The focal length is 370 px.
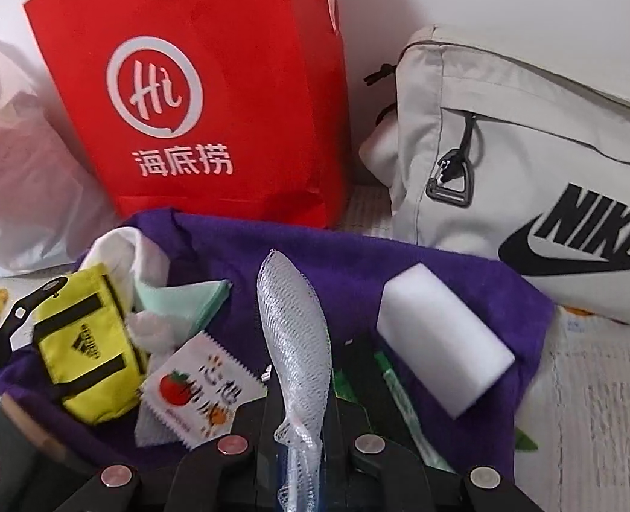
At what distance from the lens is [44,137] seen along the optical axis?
29.0 cm

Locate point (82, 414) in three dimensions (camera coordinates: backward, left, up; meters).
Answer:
(-0.195, 0.154, -0.103)

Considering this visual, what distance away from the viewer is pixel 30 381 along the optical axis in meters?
0.210

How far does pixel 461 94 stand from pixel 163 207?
0.265 meters

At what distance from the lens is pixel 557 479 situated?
0.158 m

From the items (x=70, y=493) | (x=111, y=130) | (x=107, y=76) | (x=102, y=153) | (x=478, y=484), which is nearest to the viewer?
(x=478, y=484)

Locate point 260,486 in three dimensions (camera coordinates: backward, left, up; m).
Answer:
(-0.065, 0.011, -0.047)

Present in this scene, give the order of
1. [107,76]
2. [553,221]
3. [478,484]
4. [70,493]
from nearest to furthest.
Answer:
[478,484] < [70,493] < [553,221] < [107,76]

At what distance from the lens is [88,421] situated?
193 millimetres

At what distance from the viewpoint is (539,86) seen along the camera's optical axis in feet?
0.624

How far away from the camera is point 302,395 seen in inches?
3.30

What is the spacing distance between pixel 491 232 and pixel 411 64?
0.431 feet

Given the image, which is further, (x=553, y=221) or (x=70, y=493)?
(x=553, y=221)

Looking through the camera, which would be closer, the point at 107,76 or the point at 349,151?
the point at 107,76

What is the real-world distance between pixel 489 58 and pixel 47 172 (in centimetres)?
38.9

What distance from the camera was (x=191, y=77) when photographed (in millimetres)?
219

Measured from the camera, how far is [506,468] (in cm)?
14.9

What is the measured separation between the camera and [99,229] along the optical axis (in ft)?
1.159

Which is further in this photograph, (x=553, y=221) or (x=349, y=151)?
(x=349, y=151)

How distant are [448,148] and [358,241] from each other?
94 mm

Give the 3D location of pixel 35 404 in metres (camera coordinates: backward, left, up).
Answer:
(-0.181, 0.186, -0.097)

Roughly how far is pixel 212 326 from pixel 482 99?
0.246 meters

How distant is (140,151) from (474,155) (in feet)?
0.840
